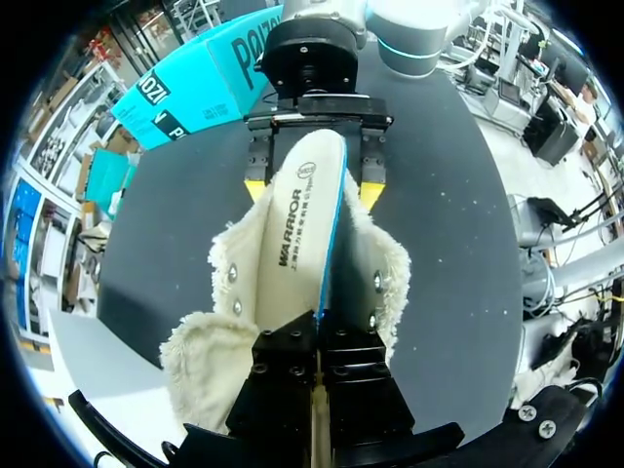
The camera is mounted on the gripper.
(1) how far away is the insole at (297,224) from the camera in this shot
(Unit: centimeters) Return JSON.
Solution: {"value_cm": 12.8}
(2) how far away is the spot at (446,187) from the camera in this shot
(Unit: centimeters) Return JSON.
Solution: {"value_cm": 19.5}
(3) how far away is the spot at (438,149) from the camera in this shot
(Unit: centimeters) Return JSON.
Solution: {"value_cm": 21.3}
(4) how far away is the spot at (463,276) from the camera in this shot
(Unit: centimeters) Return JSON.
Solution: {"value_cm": 16.3}
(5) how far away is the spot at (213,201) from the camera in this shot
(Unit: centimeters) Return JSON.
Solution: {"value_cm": 22.4}
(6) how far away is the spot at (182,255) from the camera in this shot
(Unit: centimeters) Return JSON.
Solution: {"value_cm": 20.6}
